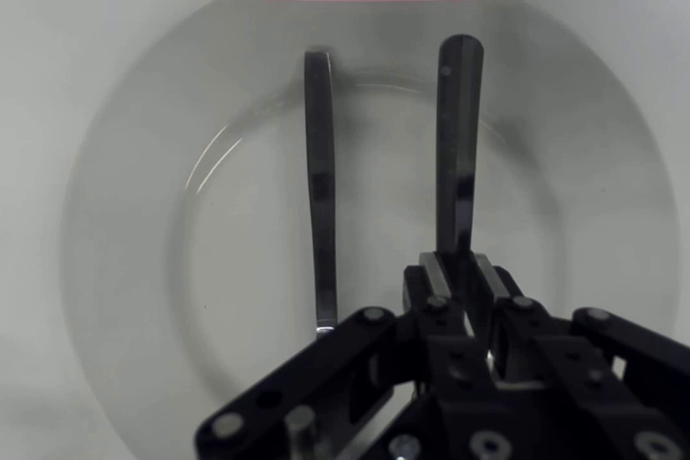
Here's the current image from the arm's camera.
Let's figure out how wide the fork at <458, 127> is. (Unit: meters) The width across the fork at <458, 127> works out to 0.015 meters.
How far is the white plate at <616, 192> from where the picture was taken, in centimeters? The camera sees the white plate at <616, 192> at a depth of 18.2 centimeters.
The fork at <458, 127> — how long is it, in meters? A ruler laid along the fork at <458, 127> would read about 0.079 meters.
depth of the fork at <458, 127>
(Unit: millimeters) From the viewpoint of this photo, the fork at <458, 127> is 158 millimeters away.
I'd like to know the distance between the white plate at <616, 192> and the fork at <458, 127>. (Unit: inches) Straight-line distance, the white plate at <616, 192> to the fork at <458, 127>: 3.1 inches.
